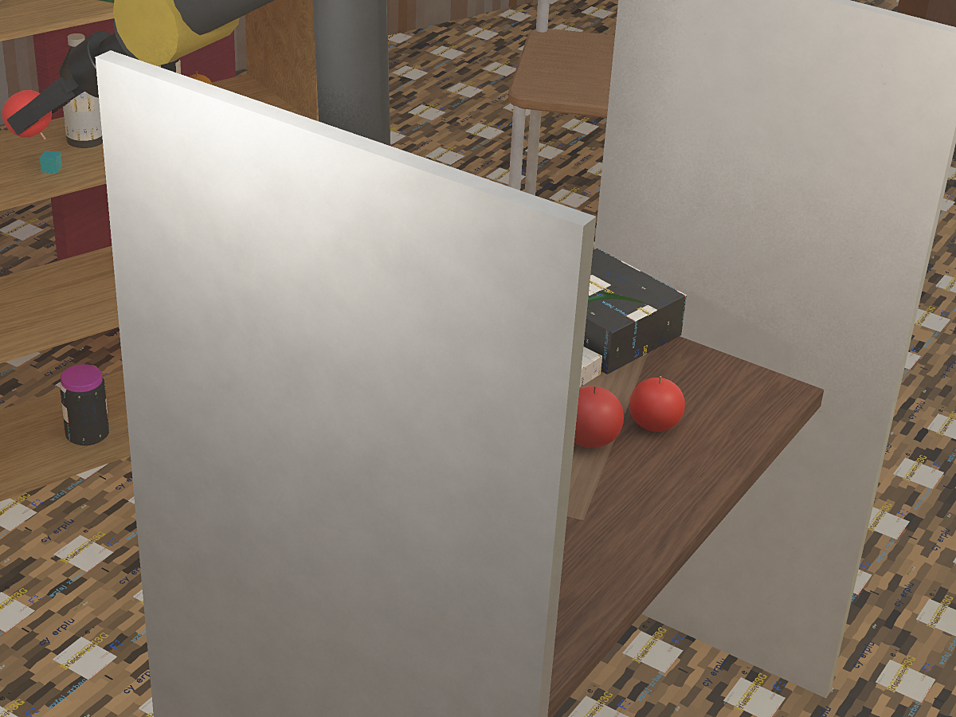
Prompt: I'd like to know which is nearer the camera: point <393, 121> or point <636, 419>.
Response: Point <636, 419>

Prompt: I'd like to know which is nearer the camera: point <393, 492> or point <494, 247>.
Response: Point <494, 247>

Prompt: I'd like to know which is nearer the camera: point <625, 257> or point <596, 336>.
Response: Point <596, 336>

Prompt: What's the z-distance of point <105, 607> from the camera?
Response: 9.5ft

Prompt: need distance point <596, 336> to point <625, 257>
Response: 1.7ft

